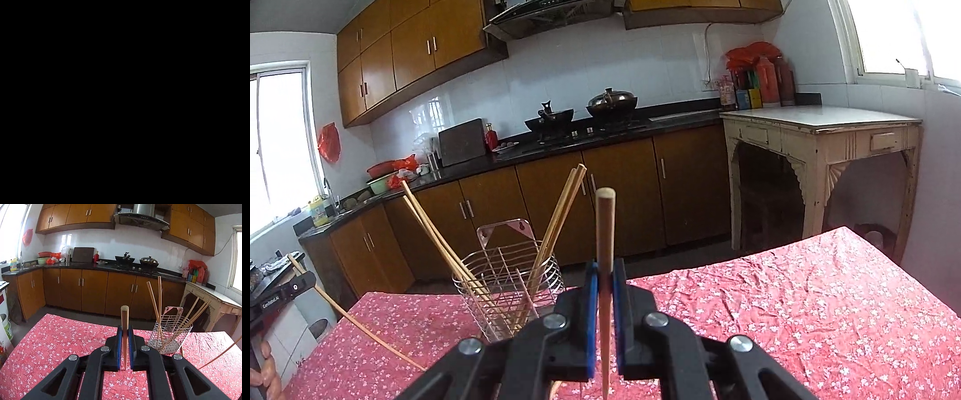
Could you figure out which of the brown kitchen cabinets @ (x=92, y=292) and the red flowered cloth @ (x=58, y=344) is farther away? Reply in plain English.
Of the pair the brown kitchen cabinets @ (x=92, y=292) and the red flowered cloth @ (x=58, y=344), the one farther out is the brown kitchen cabinets.
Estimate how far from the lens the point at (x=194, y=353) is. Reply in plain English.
The distance between the lens and the point at (x=194, y=353) is 0.33 m.
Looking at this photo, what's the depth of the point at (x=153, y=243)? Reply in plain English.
The camera is separated from the point at (x=153, y=243) by 1.65 m.
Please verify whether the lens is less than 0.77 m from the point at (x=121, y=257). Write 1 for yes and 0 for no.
0
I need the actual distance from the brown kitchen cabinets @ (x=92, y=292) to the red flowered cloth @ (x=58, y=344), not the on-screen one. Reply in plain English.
As the crow flies, the brown kitchen cabinets @ (x=92, y=292) to the red flowered cloth @ (x=58, y=344) is 1.21 m.
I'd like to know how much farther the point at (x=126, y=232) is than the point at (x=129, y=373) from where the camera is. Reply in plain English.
The distance from the camera to the point at (x=126, y=232) exceeds that to the point at (x=129, y=373) by 1.33 m.
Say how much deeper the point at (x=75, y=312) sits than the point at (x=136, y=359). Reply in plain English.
The distance from the camera to the point at (x=75, y=312) exceeds that to the point at (x=136, y=359) by 1.54 m.
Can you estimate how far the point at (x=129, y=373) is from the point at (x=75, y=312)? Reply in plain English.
As the crow flies, the point at (x=75, y=312) to the point at (x=129, y=373) is 1.57 m.
